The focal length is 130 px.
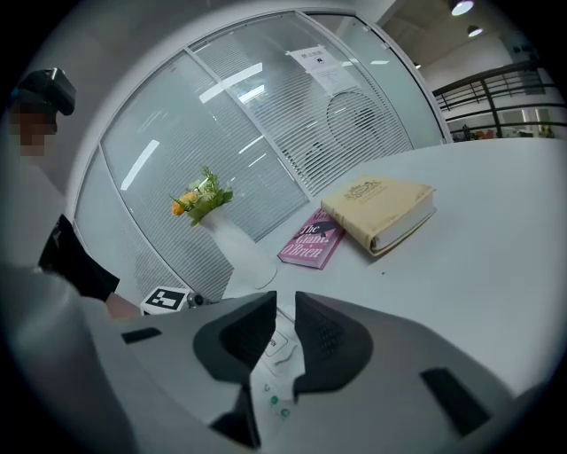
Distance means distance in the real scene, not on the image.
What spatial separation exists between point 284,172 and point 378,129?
0.82 meters

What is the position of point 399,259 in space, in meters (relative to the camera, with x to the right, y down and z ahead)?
(0.169, 0.049, 0.163)

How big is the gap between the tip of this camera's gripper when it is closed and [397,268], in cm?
17.3

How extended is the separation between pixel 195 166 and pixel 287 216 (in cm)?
64.3

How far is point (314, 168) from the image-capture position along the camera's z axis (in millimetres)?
763

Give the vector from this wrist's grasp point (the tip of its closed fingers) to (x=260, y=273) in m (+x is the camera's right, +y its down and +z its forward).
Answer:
(-0.061, 0.070, 0.232)

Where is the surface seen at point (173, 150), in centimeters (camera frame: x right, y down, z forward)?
(-70.9, -48.0, 61.9)

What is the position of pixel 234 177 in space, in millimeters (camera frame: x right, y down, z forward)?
(-302, -285, 719)

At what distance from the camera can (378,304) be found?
0.14 meters

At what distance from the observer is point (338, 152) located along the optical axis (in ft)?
2.50

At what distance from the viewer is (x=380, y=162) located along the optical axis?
0.54 m

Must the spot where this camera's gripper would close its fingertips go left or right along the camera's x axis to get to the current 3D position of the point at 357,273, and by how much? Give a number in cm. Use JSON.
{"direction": "right", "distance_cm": 12.4}

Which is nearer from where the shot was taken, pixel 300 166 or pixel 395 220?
pixel 395 220

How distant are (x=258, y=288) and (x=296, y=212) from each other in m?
0.53

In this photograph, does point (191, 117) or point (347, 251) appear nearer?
point (347, 251)

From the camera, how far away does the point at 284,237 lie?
1.860ft

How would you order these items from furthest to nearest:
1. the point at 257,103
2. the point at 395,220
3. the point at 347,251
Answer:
the point at 257,103 > the point at 347,251 > the point at 395,220

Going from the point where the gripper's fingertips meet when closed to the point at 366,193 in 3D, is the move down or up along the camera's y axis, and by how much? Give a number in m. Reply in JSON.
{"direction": "up", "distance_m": 0.124}

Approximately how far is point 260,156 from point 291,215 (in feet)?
1.27

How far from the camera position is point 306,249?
310mm

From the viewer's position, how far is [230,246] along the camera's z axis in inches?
12.32

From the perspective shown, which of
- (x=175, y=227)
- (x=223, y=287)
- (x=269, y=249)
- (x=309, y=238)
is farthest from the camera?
(x=223, y=287)

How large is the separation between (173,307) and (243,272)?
197 mm

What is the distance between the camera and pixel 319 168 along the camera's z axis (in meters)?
0.77

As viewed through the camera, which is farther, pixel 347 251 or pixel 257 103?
pixel 257 103

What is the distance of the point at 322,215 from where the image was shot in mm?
421

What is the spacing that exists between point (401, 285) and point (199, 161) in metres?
0.97
